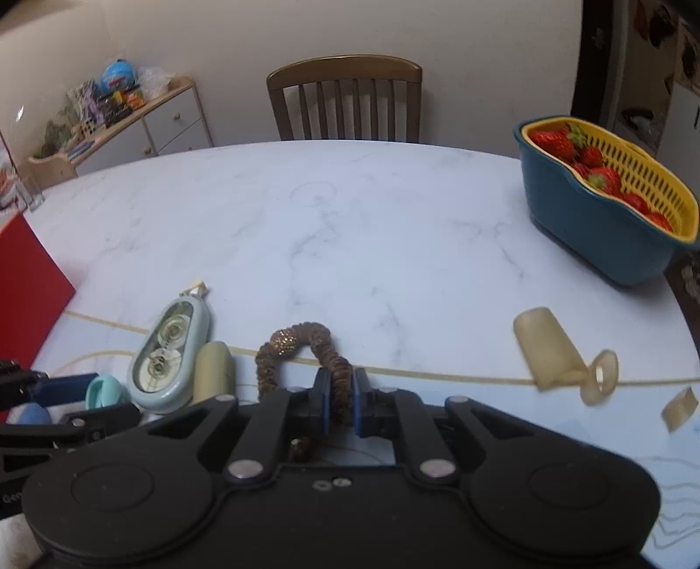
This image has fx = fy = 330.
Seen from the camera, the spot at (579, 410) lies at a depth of 14cm.
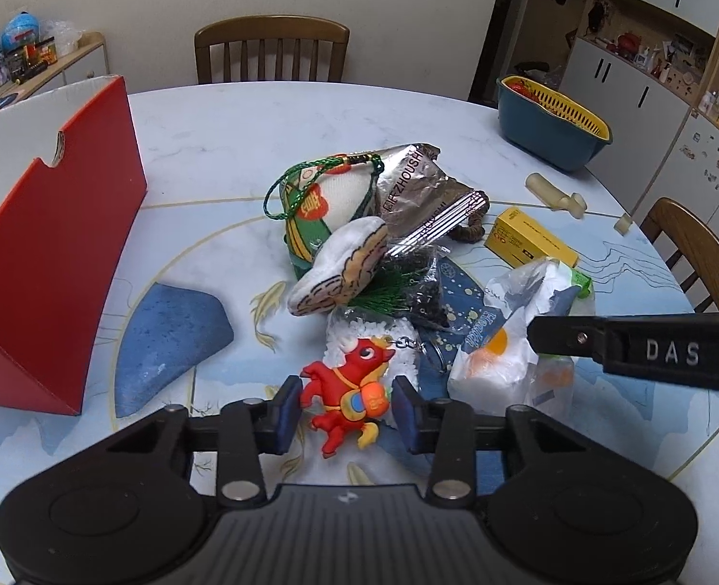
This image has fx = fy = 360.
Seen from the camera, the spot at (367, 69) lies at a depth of 105cm.
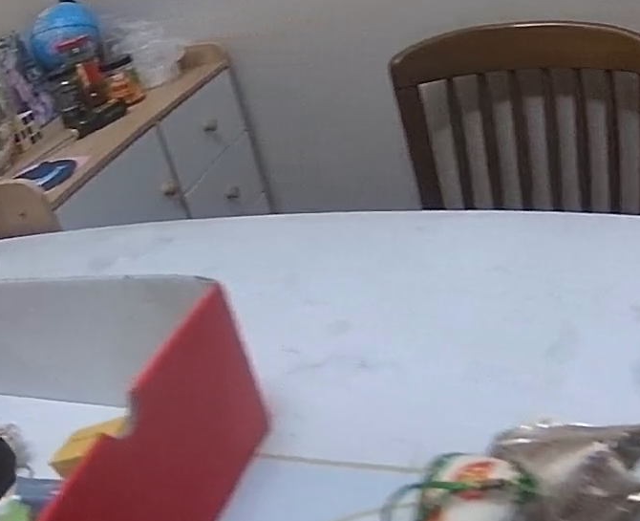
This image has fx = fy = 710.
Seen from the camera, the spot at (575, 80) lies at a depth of 111cm.
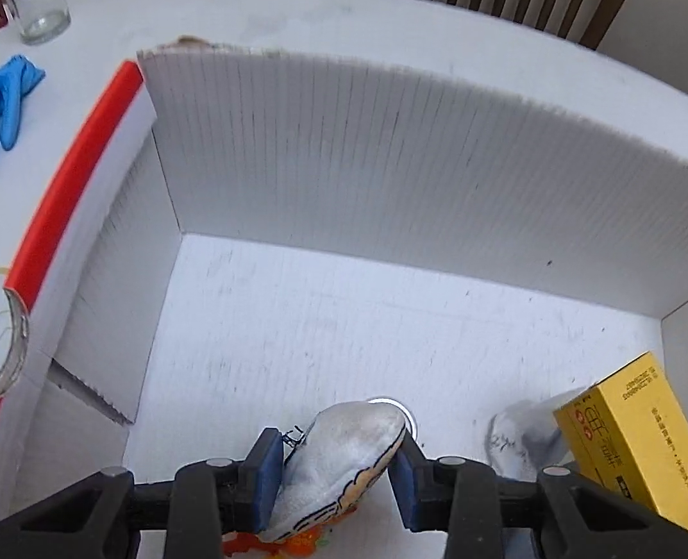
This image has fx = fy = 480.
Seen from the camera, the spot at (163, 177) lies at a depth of 19cm.
